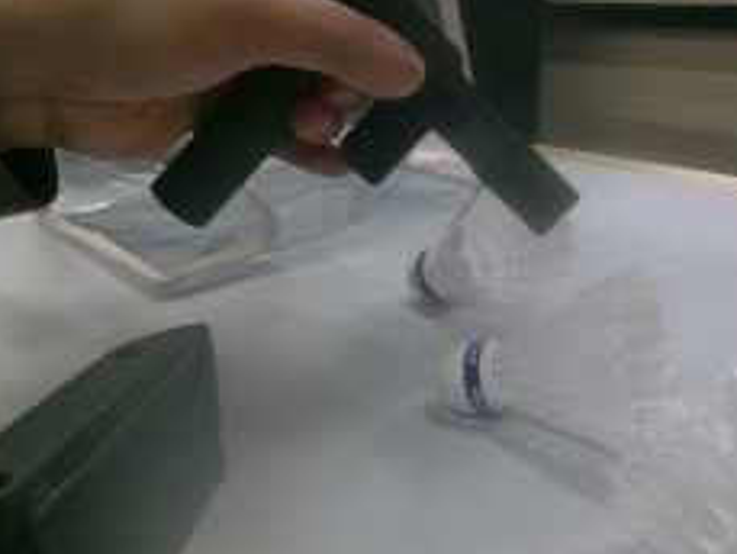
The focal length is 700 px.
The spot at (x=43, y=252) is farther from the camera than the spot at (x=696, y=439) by 12.3 in.
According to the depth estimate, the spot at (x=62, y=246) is 18.5 in from the camera.
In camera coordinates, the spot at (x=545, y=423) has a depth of 8.7 in.
